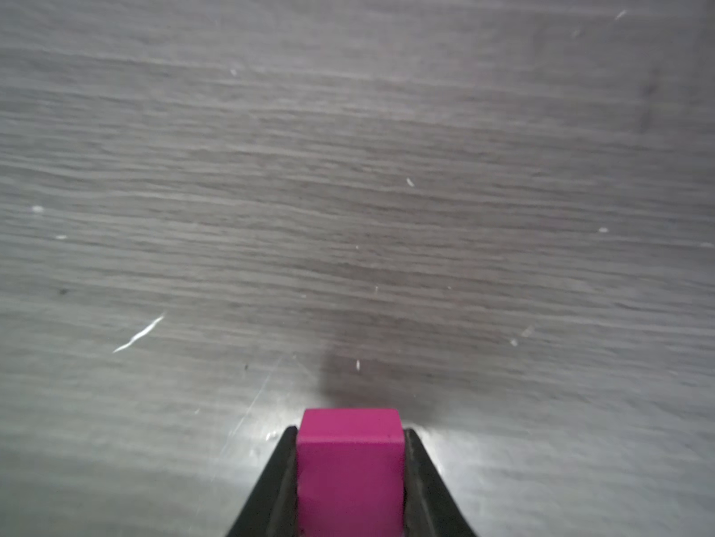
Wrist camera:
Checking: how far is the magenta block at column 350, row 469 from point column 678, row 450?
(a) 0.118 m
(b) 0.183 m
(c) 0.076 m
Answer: (a) 0.118 m
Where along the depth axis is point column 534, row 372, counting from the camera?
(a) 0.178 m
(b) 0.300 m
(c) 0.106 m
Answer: (c) 0.106 m
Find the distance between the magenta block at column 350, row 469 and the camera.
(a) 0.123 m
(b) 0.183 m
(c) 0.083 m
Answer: (c) 0.083 m
